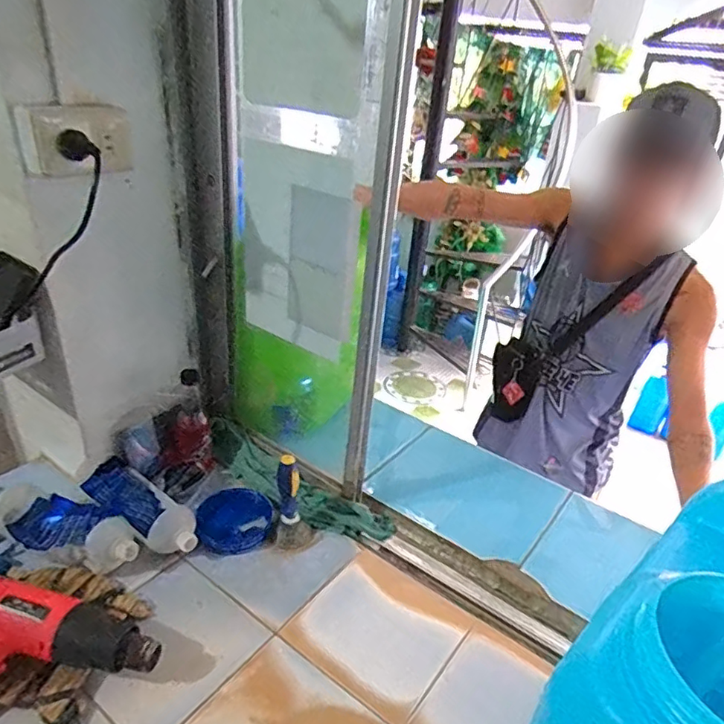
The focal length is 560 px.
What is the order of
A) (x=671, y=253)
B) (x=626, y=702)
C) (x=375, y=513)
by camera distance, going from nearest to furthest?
1. (x=626, y=702)
2. (x=375, y=513)
3. (x=671, y=253)

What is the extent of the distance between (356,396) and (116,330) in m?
0.404

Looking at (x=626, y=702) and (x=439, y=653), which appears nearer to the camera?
(x=626, y=702)

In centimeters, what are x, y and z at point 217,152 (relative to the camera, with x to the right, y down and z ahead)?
(-21.2, -30.7, 83.4)

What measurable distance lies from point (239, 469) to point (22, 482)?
1.106ft

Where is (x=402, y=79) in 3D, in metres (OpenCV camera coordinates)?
(0.044, -0.305, 0.621)

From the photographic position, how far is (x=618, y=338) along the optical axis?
3.755 feet

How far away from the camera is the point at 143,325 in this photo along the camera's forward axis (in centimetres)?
91.4

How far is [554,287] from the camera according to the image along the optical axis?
1204mm

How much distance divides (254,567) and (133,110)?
67.6 centimetres

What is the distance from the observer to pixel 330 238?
30.21 inches

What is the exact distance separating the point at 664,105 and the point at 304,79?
0.614 m

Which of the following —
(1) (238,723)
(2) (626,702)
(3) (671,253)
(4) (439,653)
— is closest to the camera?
(2) (626,702)

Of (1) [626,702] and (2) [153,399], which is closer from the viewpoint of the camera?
(1) [626,702]

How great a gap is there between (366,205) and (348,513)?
48.5cm

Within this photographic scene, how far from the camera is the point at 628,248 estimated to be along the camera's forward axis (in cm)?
109.7

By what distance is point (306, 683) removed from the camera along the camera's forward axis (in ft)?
2.209

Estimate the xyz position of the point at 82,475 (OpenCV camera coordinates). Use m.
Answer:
(-0.453, 0.185, 0.894)

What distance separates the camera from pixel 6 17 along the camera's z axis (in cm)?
62.6

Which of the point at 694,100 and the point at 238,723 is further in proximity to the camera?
the point at 694,100

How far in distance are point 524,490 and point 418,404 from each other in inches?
75.69

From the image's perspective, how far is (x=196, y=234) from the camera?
89.1 cm

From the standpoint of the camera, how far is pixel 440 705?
0.660 m
